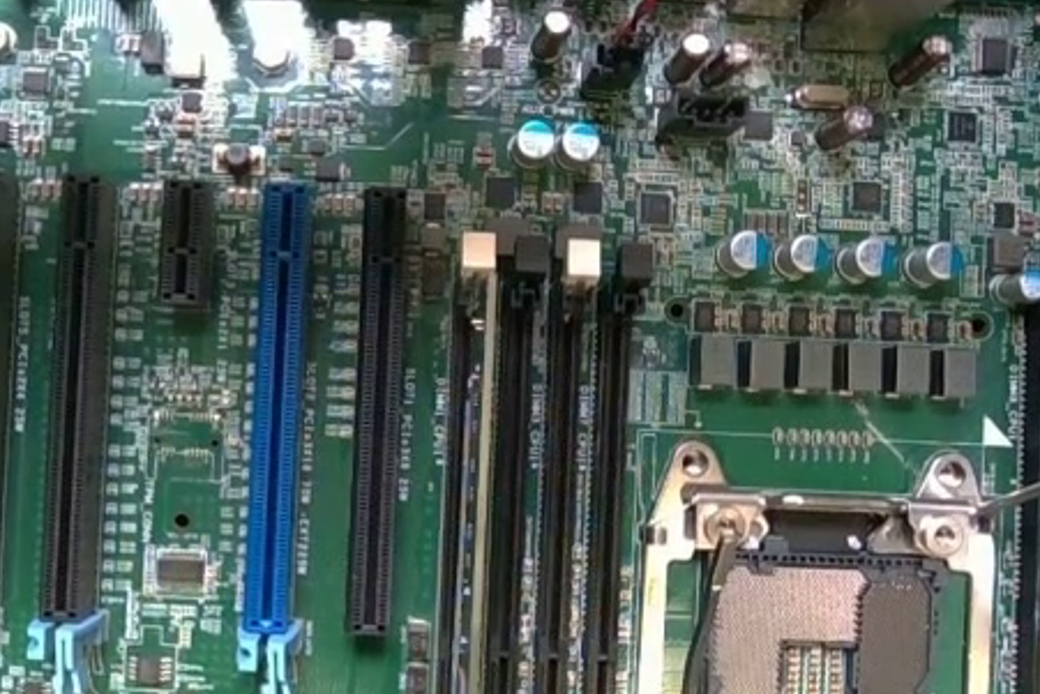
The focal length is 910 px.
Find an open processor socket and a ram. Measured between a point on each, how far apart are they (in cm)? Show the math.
Open processor socket: at (810, 685), depth ≈ 19.1 cm
Ram: at (469, 499), depth ≈ 19.2 cm
Offset across the image ≈ 8.3 cm
Depth offset = 19.2 - 19.1 = 0.1 cm
Distance = sqrt(offset across the image^2 + depth offset^2) = sqrt(8.3^2 + 0.1^2) = 8.3 cm
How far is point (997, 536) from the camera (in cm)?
19.4
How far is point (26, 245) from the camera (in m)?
0.19
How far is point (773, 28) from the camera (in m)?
0.20
